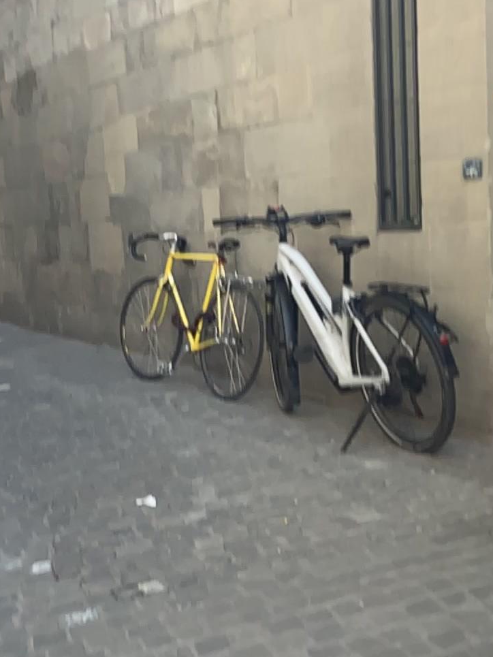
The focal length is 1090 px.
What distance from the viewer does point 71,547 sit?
13.0 feet

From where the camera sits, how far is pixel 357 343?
16.2 feet

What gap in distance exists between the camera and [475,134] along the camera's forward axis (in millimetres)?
4606

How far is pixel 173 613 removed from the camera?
10.7 ft

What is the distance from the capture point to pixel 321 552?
12.0 feet
